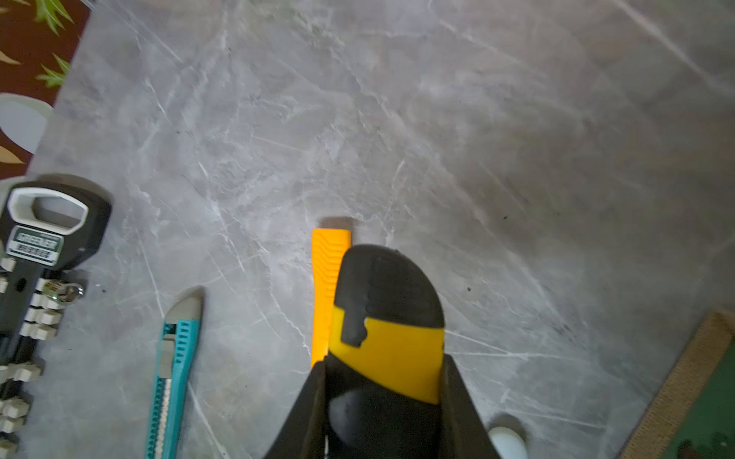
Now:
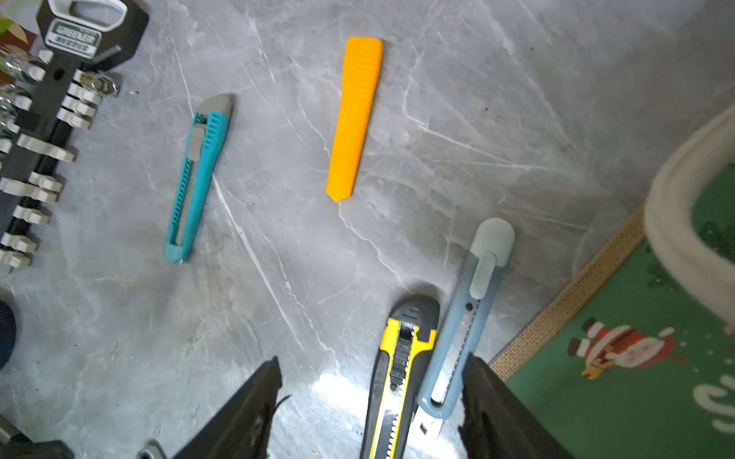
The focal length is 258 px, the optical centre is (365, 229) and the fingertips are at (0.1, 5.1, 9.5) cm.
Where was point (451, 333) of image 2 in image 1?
out of view
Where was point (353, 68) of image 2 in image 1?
[321, 263]
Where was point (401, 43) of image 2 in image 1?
[369, 220]
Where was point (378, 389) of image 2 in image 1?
out of view
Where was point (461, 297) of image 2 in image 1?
out of view
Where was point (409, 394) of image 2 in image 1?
out of view
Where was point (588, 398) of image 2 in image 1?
out of view
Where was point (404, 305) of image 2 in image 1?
out of view
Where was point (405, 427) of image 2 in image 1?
out of view
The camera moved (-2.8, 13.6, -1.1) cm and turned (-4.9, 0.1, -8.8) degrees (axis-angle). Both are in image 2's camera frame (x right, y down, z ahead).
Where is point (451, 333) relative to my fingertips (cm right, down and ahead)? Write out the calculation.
In image 1: out of view, so can't triangulate
Depth by eye ~ 19.7 cm
Right of the camera ~ 6.5 cm
Down from the camera ~ 7.4 cm
Offset = (right, down, depth) - fingertips = (6.5, 7.4, 19.7) - (0.1, 5.1, 9.5) = (6.4, 2.3, 10.2) cm
Is that point where the fingertips would close? no
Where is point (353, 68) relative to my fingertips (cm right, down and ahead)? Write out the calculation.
In image 1: (321, 263)
Lens distortion: small, but non-square pixels can throw off triangulation
Depth by eye ~ 23.1 cm
Right of the camera ~ -1.1 cm
Down from the camera ~ -13.5 cm
Offset = (right, down, depth) - fingertips = (-1.1, -13.5, 23.1) - (0.1, 5.1, 9.5) = (-1.2, -18.6, 13.6) cm
Is that point where the fingertips would close? no
